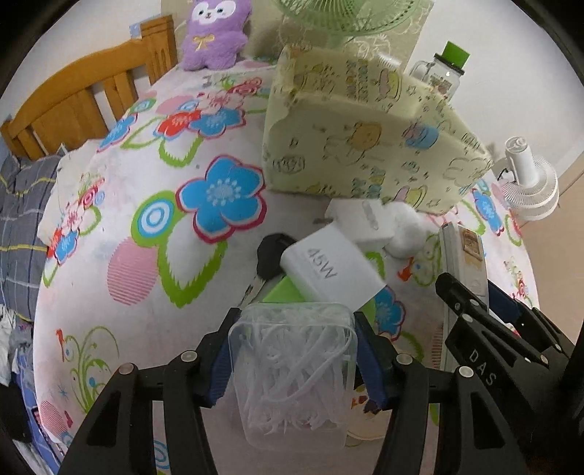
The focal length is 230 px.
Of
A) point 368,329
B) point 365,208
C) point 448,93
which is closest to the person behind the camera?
point 368,329

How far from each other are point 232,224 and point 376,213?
121 mm

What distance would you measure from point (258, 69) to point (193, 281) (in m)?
0.418

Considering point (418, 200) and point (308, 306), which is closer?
point (308, 306)

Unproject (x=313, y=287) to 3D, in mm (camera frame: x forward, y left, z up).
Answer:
(133, -11, -19)

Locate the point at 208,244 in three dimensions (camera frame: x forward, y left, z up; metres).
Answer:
(0.170, 0.069, 0.008)

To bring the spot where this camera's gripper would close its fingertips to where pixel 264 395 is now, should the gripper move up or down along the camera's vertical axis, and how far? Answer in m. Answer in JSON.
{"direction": "down", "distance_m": 0.029}

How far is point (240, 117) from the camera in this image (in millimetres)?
243

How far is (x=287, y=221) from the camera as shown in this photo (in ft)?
0.616

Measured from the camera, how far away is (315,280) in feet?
0.441

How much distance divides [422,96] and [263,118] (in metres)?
0.218

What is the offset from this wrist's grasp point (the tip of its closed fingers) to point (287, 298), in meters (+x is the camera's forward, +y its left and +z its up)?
(0.025, 0.005, 0.005)

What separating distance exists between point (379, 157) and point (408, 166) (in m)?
0.029

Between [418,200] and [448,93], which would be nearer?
[418,200]

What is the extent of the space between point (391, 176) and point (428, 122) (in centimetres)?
14.0

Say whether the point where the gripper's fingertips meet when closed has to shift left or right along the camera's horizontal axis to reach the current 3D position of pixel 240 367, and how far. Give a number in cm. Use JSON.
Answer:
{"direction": "left", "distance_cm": 2.4}

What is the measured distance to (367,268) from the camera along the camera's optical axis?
0.142 m

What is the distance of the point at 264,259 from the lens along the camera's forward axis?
16.9 centimetres

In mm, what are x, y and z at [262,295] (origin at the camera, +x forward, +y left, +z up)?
(161, 23, -29)

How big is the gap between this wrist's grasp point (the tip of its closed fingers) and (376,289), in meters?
0.055

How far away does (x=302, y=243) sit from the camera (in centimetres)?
14.3

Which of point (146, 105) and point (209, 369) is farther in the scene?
point (146, 105)

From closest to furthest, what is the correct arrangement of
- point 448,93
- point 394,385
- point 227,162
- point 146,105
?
point 394,385 → point 227,162 → point 146,105 → point 448,93

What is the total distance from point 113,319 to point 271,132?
18.9cm

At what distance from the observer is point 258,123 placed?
0.239 meters

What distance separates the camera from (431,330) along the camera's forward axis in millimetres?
167

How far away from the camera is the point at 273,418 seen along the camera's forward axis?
0.087 metres
